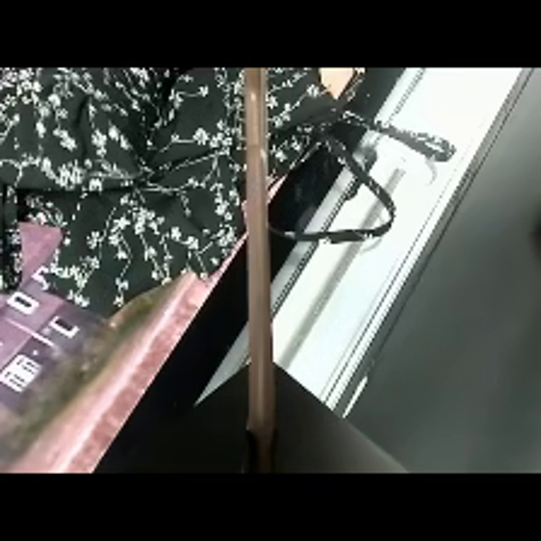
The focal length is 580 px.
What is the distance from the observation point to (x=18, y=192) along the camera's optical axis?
0.398 metres

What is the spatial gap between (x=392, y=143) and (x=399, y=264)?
0.097 meters

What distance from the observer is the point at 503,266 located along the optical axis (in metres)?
0.394

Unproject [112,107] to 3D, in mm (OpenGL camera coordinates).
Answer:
(-93, 115, -385)

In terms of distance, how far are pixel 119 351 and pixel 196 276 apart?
7.0 centimetres

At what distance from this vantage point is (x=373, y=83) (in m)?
0.455

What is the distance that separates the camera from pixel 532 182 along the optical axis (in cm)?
41.5

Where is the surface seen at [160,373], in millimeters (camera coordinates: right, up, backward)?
(-59, -60, -374)

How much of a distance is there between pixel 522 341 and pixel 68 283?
29.7cm

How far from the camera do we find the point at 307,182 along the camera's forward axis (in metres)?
0.425

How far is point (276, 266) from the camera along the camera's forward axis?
40.6 cm

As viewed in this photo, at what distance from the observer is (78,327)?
1.248ft

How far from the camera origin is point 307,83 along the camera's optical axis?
37.9 cm

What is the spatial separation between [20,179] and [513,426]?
1.153 ft

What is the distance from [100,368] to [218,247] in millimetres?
110

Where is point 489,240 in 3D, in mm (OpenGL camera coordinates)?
(164, 28, -402)

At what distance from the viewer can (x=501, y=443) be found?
353 millimetres

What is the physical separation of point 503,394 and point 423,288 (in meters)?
0.084
